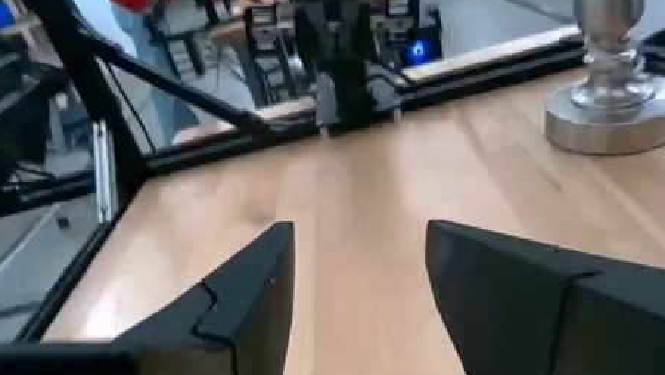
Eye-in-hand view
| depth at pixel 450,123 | 0.63 m |
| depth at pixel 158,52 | 1.99 m |
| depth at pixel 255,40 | 0.50 m |
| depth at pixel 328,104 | 0.73 m |
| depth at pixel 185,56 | 1.98 m |
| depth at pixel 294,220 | 0.53 m |
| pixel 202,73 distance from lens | 2.02 m |
